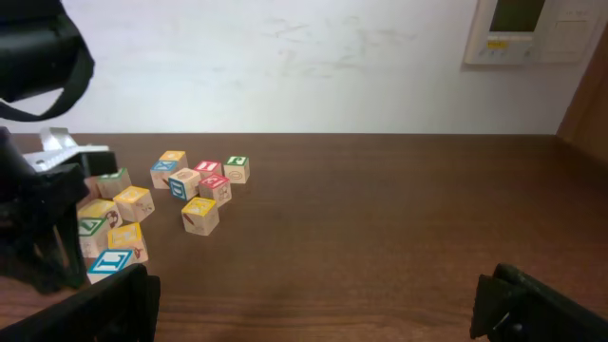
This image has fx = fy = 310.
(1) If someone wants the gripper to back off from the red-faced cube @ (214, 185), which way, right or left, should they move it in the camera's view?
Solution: right
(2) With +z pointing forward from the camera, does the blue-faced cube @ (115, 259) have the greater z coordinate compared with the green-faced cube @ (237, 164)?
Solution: no
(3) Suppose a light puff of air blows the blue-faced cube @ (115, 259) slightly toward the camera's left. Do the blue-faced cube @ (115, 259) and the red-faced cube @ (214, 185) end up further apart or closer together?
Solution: further apart
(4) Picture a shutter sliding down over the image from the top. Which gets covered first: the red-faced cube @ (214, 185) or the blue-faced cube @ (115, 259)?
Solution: the red-faced cube
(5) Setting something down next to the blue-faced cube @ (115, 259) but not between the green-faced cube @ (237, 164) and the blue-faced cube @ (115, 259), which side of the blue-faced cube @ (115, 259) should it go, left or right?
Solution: left
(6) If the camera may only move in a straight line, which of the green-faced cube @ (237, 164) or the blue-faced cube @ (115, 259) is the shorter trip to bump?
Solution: the blue-faced cube
